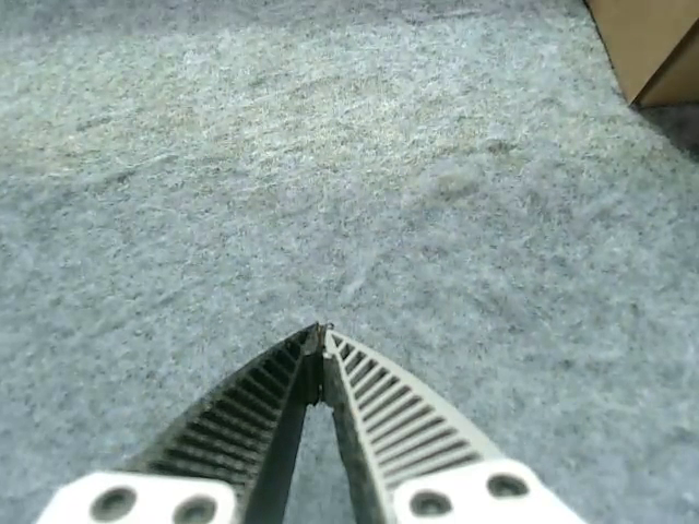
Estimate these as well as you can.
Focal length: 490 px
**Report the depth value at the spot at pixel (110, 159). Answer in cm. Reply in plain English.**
About 17.2 centimeters.

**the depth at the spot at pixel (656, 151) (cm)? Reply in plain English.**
I'd say 16.9 centimeters.

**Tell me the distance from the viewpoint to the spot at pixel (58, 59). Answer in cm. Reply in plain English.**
About 18.9 centimeters.

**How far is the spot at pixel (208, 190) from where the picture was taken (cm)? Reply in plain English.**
I'd say 16.7 centimeters.

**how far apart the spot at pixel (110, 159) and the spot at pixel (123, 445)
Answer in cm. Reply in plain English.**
About 9.6 centimeters.

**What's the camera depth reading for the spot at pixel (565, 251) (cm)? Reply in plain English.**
About 15.6 centimeters from the camera.

